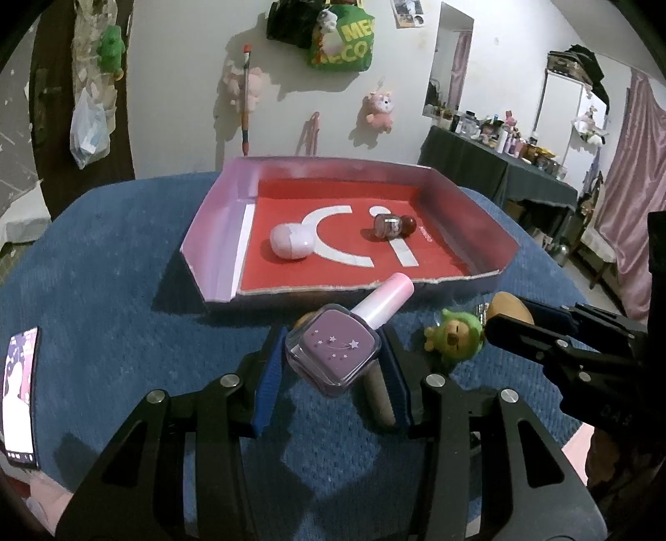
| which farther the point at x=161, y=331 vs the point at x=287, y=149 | The point at x=287, y=149. |
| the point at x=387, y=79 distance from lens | 1.058 meters. |
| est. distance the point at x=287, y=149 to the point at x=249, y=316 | 1.219 meters. |
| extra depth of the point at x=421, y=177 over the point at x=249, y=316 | 0.162 meters. |
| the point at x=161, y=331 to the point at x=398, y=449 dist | 0.190 meters. |
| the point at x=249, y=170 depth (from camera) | 0.308 meters. |
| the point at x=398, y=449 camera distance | 0.126 meters. |
